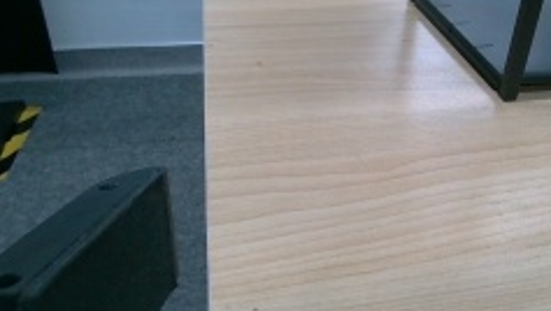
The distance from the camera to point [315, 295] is 215 mm.
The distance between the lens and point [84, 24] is 1698 mm.
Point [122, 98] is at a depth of 1684 mm.
